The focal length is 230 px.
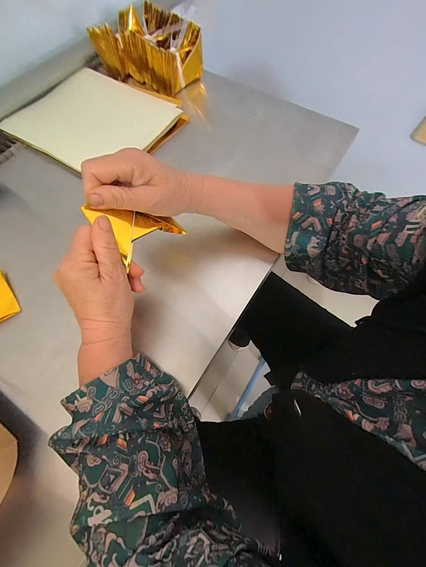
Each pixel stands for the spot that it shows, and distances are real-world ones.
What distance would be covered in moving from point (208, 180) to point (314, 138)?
0.280 meters

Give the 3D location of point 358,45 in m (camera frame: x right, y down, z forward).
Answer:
(0.263, -0.425, 0.434)

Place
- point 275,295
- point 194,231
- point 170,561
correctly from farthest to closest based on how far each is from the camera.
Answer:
1. point 275,295
2. point 194,231
3. point 170,561

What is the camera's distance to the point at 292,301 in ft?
1.698

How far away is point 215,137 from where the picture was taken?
0.444 meters

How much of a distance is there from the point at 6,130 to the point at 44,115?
0.232 ft

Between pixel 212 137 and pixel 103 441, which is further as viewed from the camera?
pixel 212 137

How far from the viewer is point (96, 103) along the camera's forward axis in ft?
1.575

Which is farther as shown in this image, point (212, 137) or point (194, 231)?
point (212, 137)

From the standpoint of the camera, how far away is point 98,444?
0.193 meters

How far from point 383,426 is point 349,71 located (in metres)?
0.675

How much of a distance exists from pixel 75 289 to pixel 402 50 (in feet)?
2.122

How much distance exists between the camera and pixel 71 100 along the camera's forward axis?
0.478 metres

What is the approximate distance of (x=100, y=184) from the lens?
23.7 cm

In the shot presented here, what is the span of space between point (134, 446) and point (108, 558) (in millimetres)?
71

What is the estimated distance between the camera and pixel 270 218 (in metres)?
0.297

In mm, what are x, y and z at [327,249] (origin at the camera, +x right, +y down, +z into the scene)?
(154, -44, 307)

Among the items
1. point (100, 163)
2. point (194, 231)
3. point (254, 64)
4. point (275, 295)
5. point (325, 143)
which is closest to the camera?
point (100, 163)

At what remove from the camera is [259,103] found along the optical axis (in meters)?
0.481

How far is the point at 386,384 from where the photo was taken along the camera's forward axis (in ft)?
0.641

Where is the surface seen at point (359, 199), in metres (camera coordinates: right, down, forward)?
(0.176, -0.099, 0.277)

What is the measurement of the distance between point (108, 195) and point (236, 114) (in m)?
0.368

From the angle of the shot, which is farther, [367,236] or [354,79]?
[354,79]
